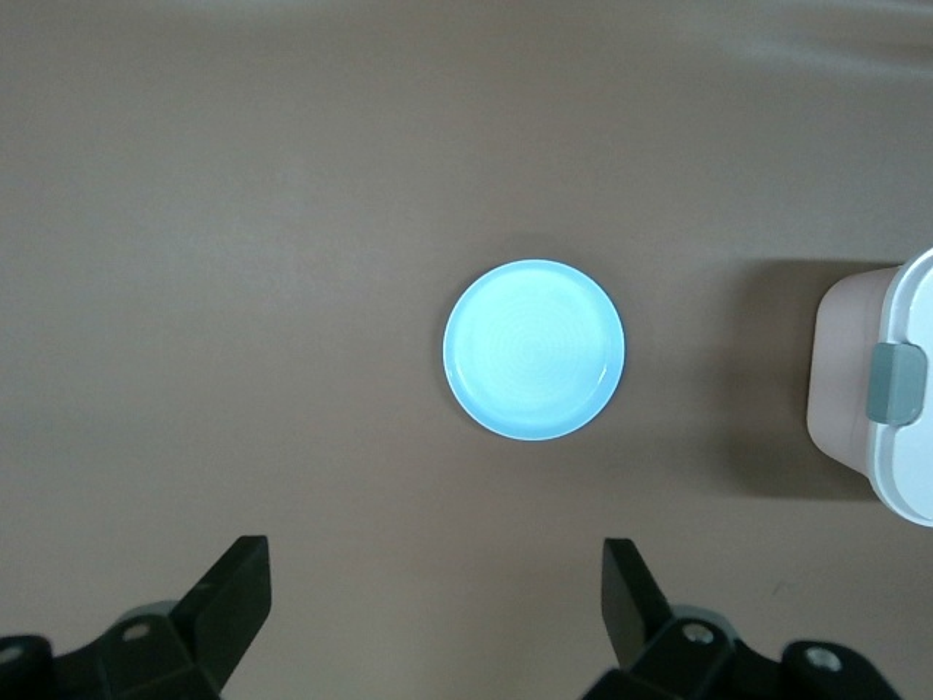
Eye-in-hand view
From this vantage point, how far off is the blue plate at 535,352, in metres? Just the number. 0.593
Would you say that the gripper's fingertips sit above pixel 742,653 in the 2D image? yes
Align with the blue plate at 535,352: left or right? right
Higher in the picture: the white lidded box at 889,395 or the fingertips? the white lidded box at 889,395
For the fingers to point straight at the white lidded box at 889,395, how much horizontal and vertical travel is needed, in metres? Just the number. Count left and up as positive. -0.345, 0.005
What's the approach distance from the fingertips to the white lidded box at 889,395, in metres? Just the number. 0.286
